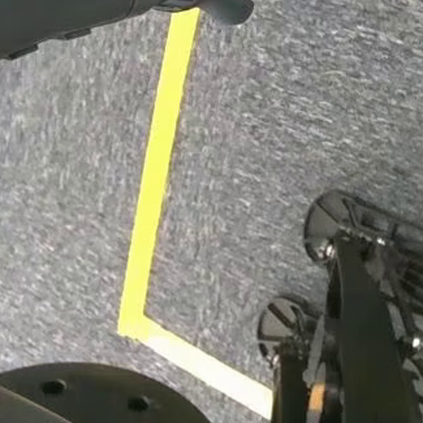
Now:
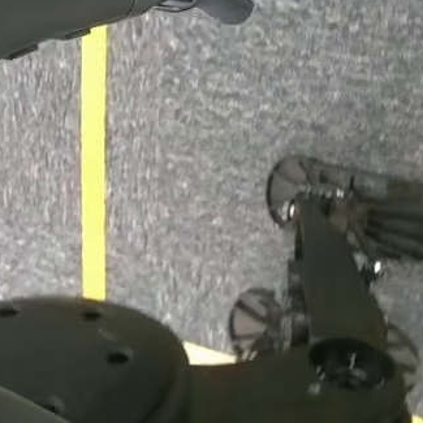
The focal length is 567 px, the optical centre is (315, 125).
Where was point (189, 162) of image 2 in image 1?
[256, 180]
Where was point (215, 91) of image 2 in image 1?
[297, 114]
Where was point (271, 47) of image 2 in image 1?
[365, 80]
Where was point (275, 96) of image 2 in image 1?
[360, 131]
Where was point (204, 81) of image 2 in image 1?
[288, 102]
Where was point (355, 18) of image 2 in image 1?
out of view
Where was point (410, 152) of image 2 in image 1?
out of view
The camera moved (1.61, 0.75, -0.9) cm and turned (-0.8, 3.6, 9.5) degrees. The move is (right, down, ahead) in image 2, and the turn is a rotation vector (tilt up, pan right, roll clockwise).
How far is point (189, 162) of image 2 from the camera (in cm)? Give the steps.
Same point in image 1: (256, 180)
Lens distortion: small
With the camera's turn undone = (256, 180) rotated by (0.8, -3.6, -9.5) degrees = (229, 184)
Shift in x = 229 - 189 = 40 px
Pixels from centre = 229 - 315 = -86 px
Depth = (focal length * move right - pixels from centre * move ahead) / shift = (567 * 1.61 - (-86) * (-0.9)) / 40 = (912.87 - 77.4) / 40 = 835.47 / 40 = 20.9 cm
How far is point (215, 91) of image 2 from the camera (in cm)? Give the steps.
Same point in image 1: (297, 114)
Lens distortion: small
With the camera's turn undone = (297, 114) rotated by (0.8, -3.6, -9.5) degrees = (259, 112)
Shift in x = 259 - 215 = 44 px
Pixels from centre = 259 - 315 = -56 px
Depth = (focal length * move right - pixels from centre * move ahead) / shift = (567 * 1.61 - (-56) * (-0.9)) / 44 = (912.87 - 50.4) / 44 = 862.47 / 44 = 19.6 cm
